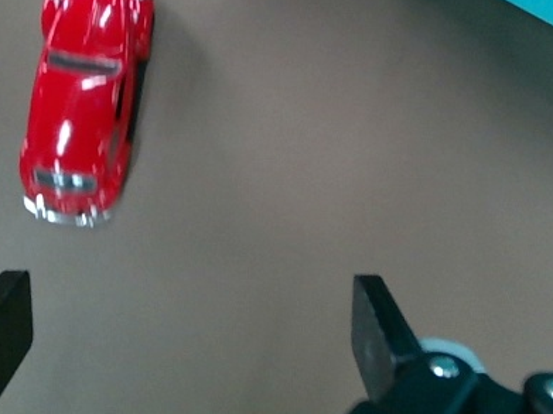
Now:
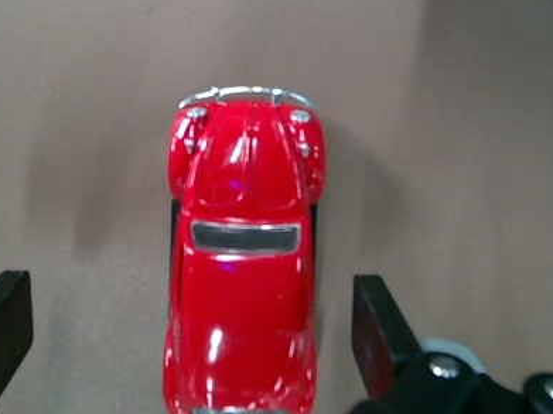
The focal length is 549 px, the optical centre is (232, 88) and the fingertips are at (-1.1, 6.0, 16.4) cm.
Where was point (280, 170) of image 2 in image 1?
[115, 26]
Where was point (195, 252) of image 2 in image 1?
[48, 70]
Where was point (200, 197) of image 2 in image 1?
[57, 36]
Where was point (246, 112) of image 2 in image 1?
out of view
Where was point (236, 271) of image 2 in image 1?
[73, 83]
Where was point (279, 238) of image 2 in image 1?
[105, 67]
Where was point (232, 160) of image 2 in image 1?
[83, 14]
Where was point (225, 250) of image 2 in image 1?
[68, 70]
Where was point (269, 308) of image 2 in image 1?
[90, 112]
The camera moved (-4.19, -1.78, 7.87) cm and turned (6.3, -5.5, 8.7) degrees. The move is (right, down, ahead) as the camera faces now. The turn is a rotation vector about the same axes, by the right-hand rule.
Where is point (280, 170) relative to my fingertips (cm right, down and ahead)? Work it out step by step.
Same point in image 1: (115, 26)
Lens distortion: small
Corrected for the turn = (115, 26) rotated by (-6.3, 5.5, -8.7) degrees = (166, 101)
Parallax in x = 166 - 280 = -114 px
Pixels from centre = 166 - 232 = -66 px
Depth = (focal length · move right - pixels from centre · move ahead) / parallax = (549 · (-4.19) - (-66) · 7.87) / (-114) = (-2300.31 - (-519.42)) / (-114) = -1780.89 / (-114) = 15.6 cm
Right of the camera = (x - centre x) · depth / focal length = (280 - 232) · 15.6 / 549 = 1.4 cm
Down from the camera = (y - centre y) · depth / focal length = (170 - 88) · 15.6 / 549 = 2.3 cm
Offset = (right, down, depth) - fingertips = (1.4, 2.3, 15.6) - (-1.1, 6.0, 16.4) = (2.5, -3.7, -0.8) cm
Between the fingers? no
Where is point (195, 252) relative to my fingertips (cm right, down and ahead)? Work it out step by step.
Same point in image 1: (48, 70)
Lens distortion: small
Corrected for the turn = (48, 70) rotated by (-6.3, 5.5, -8.7) degrees = (108, 153)
Parallax in y = 153 - 252 = -99 px
Pixels from centre = 153 - 88 = 65 px
Depth = (focal length · move down - pixels from centre · move ahead) / parallax = (549 · (-1.78) - 65 · 7.87) / (-99) = (-977.22 - 511.55) / (-99) = -1488.77 / (-99) = 15.0 cm
Right of the camera = (x - centre x) · depth / focal length = (195 - 232) · 15.0 / 549 = -1.0 cm
Down from the camera = (y - centre y) · depth / focal length = (252 - 88) · 15.0 / 549 = 4.5 cm
Offset = (right, down, depth) - fingertips = (-1.0, 4.5, 15.0) - (-1.1, 6.0, 16.4) = (0.1, -1.5, -1.4) cm
Between the fingers? maybe
